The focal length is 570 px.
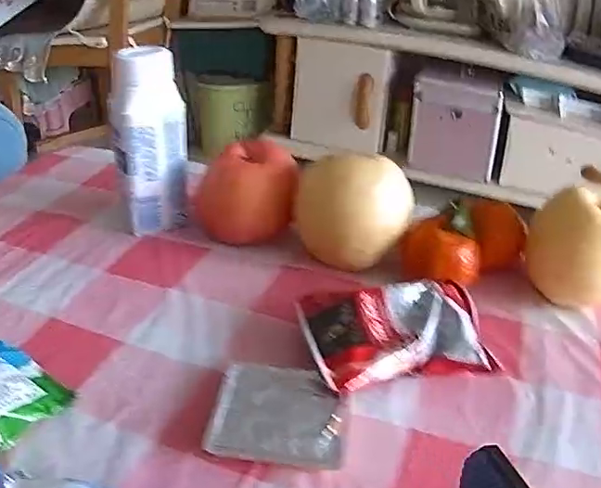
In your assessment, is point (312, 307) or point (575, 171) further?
point (575, 171)

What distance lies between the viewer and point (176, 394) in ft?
0.922

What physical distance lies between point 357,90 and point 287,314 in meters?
1.159

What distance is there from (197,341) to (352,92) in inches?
47.44

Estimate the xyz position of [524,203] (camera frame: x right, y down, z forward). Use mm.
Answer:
(572, -110, 1371)

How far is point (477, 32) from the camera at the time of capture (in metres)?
1.317

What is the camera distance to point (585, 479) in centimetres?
24.2

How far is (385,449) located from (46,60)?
1449 mm

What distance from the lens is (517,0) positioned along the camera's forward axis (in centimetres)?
118.2

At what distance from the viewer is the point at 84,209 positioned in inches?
17.93

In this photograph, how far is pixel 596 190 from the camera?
1279mm

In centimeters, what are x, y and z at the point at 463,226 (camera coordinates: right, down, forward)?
(10.6, -1.2, 36.1)

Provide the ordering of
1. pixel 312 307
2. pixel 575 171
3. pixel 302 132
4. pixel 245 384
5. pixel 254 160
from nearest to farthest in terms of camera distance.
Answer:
1. pixel 245 384
2. pixel 312 307
3. pixel 254 160
4. pixel 575 171
5. pixel 302 132

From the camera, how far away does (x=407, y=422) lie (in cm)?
27.4

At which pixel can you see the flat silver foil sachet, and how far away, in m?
(277, 417), 0.260 m

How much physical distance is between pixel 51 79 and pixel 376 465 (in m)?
1.720

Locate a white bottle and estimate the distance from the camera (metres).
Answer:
[149, 147], 0.386 metres

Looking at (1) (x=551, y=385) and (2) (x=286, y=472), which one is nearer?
(2) (x=286, y=472)

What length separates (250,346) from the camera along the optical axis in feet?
1.047
